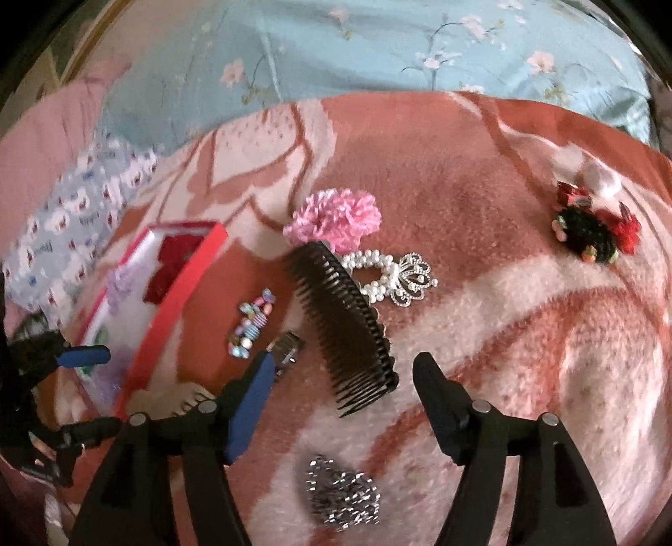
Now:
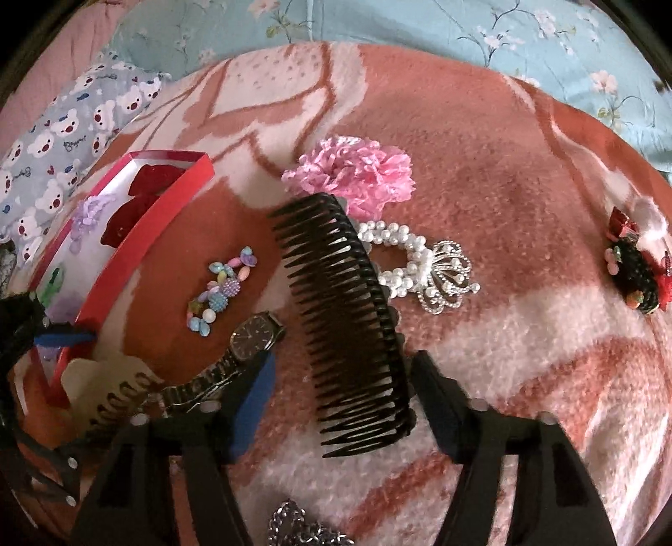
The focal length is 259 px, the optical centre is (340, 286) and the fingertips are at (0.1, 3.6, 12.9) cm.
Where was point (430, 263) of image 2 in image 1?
[397, 273]
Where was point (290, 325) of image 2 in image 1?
[306, 336]
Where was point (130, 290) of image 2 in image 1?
[177, 335]
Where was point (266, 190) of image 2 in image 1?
[272, 243]
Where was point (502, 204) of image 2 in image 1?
[453, 214]
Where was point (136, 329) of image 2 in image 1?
[187, 363]
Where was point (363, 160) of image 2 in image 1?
[338, 209]
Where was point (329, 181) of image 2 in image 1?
[317, 229]
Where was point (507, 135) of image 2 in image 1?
[455, 150]
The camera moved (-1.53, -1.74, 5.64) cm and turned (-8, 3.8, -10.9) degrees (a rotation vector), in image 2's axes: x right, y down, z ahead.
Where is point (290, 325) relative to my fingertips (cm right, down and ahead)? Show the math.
In image 1: (306, 336)
Lens distortion: small
Without the rotation = (306, 336) rotated by (8, -3.8, 10.9) degrees = (284, 291)
Parallax in y = 291 − 325 = -34 px
Pixels from centre = 291 − 286 = 5 px
Depth = (focal length × move down − pixels from centre × move ahead) / parallax = (259 × (-1.74) − 5 × 5.64) / (-34) = (-450.66 − 28.2) / (-34) = -478.86 / (-34) = 14.1 cm
Right of the camera = (x − centre x) × depth / focal length = (290 − 340) × 14.1 / 259 = -2.7 cm
Down from the camera = (y − centre y) × depth / focal length = (325 − 286) × 14.1 / 259 = 2.1 cm
Offset = (right, down, depth) − fingertips = (-2.7, 2.1, 14.1) − (0.1, 3.6, 12.9) = (-2.8, -1.5, 1.2) cm
Between the fingers? no
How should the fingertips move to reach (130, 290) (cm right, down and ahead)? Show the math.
In image 1: (177, 335)
Lens distortion: too large to triangulate
Depth ≈ 16.5 cm
Right of the camera ≈ -17.8 cm
Down from the camera ≈ 0.3 cm
Offset = (right, down, depth) − fingertips = (-17.8, 0.3, 16.5) − (0.1, 3.6, 12.9) = (-17.9, -3.3, 3.6) cm
Between the fingers? no
